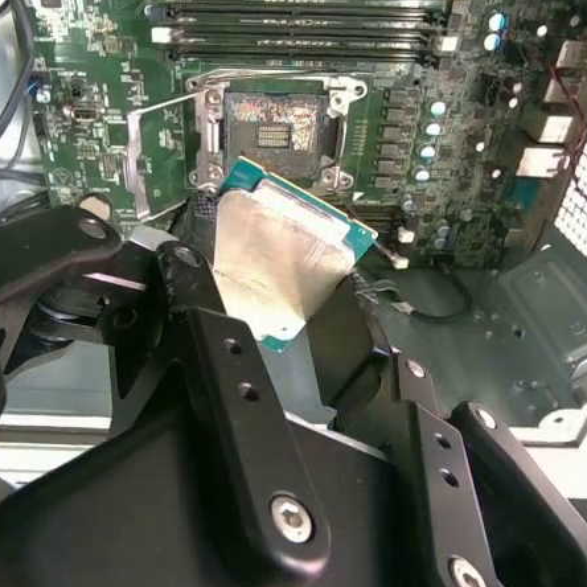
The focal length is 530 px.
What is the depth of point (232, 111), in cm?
30.1
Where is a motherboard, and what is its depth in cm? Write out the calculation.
Pixel: (401, 98)
Endpoints: (35, 121), (571, 121)
Size in pixels = 571 - 35 = 536 px
Physical size ≈ 30.0 cm
Depth = focal length * physical size / size in pixels = 530 * 30.0 / 536 = 29.7 cm
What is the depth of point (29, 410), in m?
0.24
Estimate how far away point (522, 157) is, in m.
0.29
